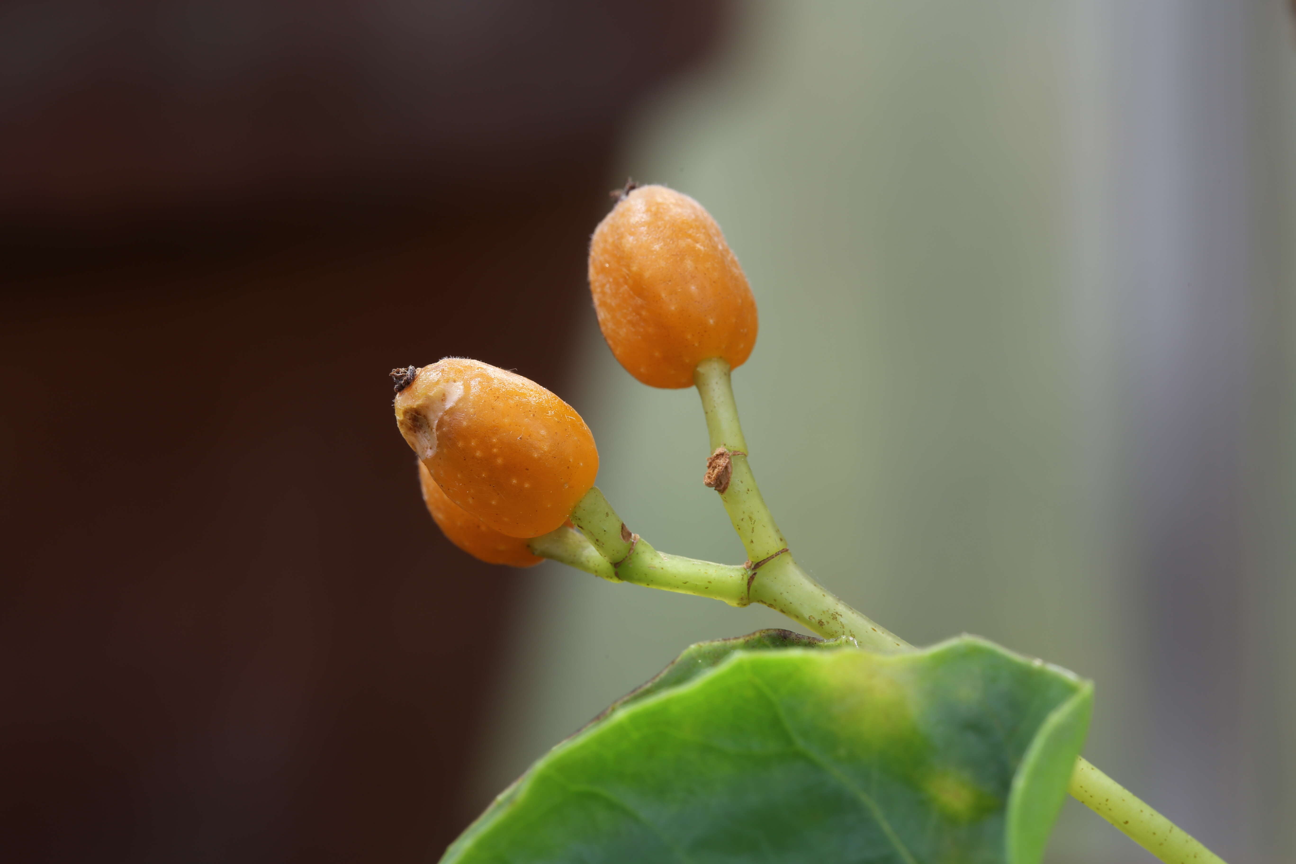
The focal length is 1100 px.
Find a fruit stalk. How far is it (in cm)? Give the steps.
Location: (653, 562)
Opposite edges: (573, 518), (749, 601)
Size in the image = √((749 - 573)² + (601 - 518)²) = 195 px
Actual size ≈ 1.2 cm
Distance from the camera = focal length · actual size / size in the image = 1100 · 1.2 / 195 = 6.8 cm
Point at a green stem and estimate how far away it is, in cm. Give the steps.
Location: (769, 537)
Opposite edges: (694, 373), (878, 650)
Size in the image = √((878 - 694)² + (650 - 373)²) = 333 px
Actual size ≈ 2.0 cm
Distance from the camera = focal length · actual size / size in the image = 1100 · 2.0 / 333 = 6.6 cm
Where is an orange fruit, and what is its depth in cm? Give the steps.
Location: (499, 443)
Opposite edges: (403, 378), (577, 500)
Size in the image = √((577 - 403)² + (500 - 378)²) = 213 px
Actual size ≈ 1.1 cm
Distance from the camera = focal length · actual size / size in the image = 1100 · 1.1 / 213 = 5.7 cm
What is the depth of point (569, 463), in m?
0.059
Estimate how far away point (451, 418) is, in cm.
5.6
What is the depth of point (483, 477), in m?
0.057
